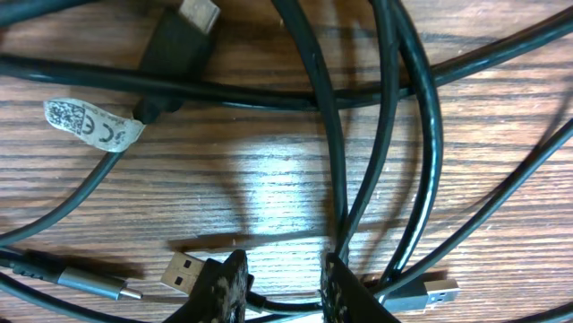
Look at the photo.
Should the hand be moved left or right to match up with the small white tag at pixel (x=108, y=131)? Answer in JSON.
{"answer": "left"}
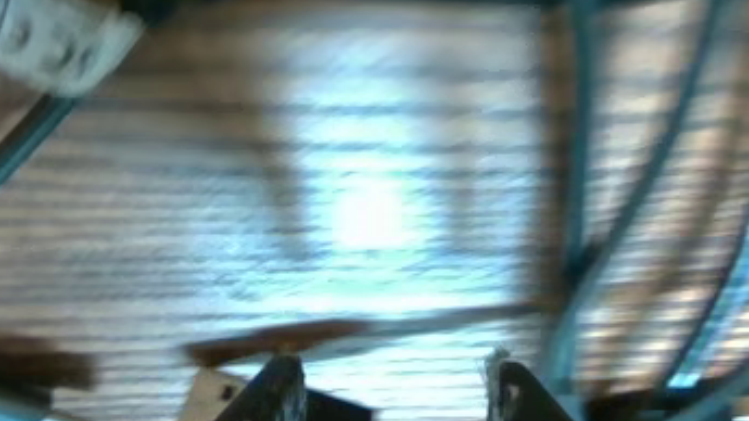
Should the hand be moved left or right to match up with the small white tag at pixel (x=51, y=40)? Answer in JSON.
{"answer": "left"}
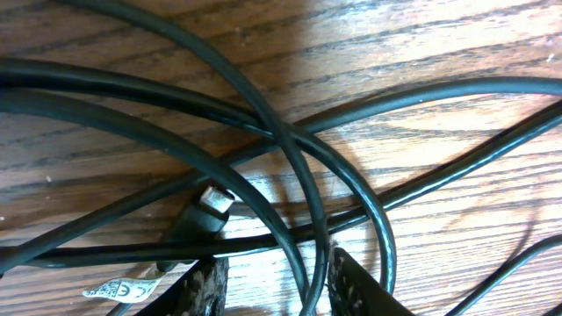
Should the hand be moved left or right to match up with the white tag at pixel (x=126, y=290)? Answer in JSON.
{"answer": "left"}
